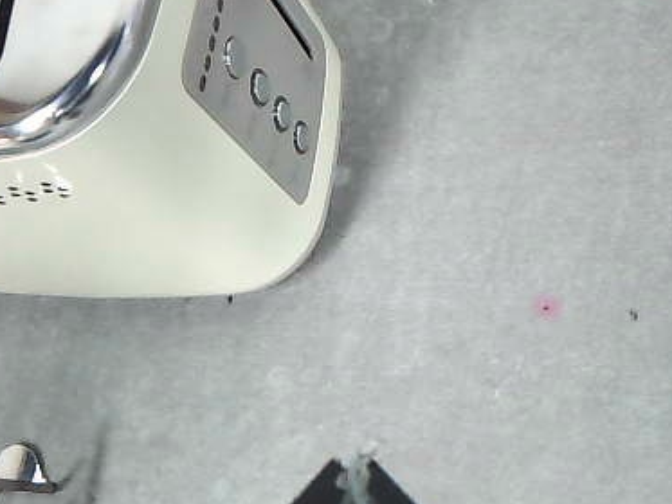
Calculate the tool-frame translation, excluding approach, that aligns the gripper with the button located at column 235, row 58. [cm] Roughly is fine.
Left by 5 centimetres; up by 5 centimetres.
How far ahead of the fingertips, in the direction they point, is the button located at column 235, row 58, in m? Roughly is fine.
Approx. 0.19 metres.
